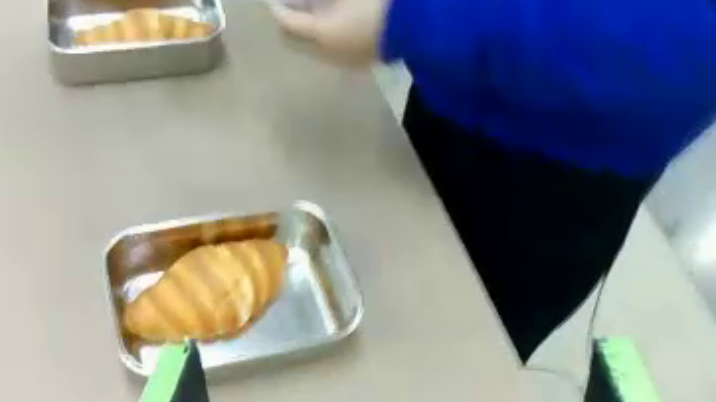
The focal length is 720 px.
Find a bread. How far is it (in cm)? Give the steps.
Position in the image: (214, 294)
Opposite edges: (199, 248), (212, 340)
Apparent size = √((212 - 199)² + (340 - 248)²) = 93 px
Physical size ≈ 7.2 cm
Depth = focal length × physical size / apparent size = 720 × 7.2 / 93 = 55.7 cm
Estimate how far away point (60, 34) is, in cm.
74.4
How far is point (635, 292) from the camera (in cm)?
175.9
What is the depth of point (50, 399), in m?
0.49
